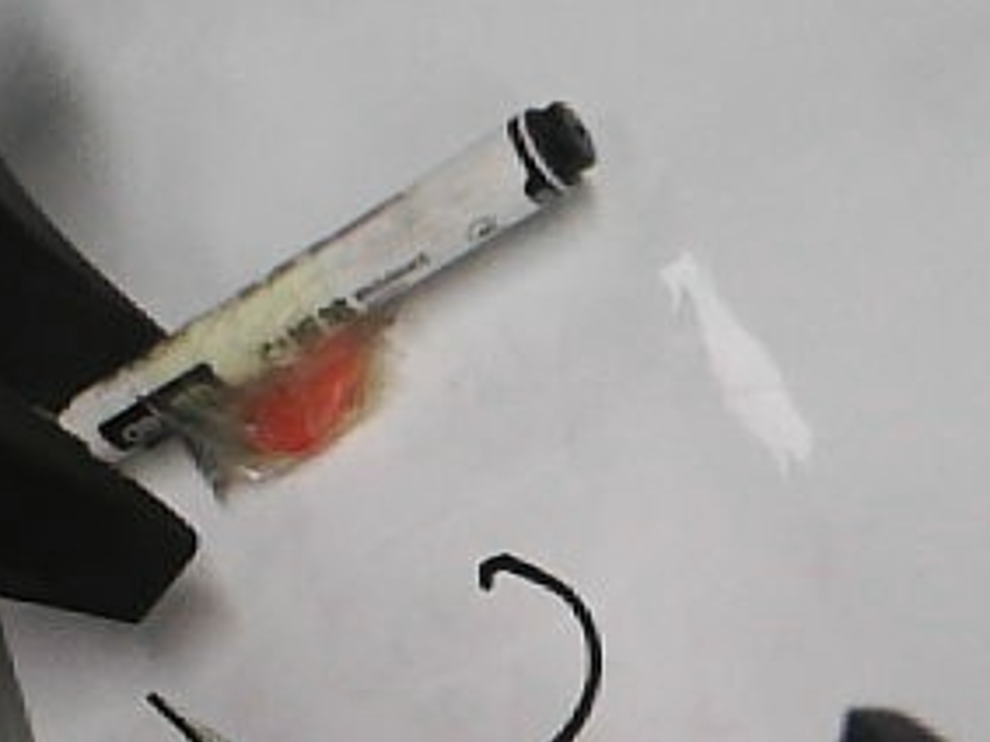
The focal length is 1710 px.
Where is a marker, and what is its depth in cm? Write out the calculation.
Pixel: (508, 180)
Edge pixels: (307, 249), (351, 320)
Apparent span = √((351 - 307)² + (320 - 249)²) = 84 px
True span ≈ 1.5 cm
Distance from the camera = focal length · true span / apparent span = 1710 · 1.5 / 84 = 30.5 cm
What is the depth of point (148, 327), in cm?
33.1
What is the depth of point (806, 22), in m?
0.29
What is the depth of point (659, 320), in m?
0.29
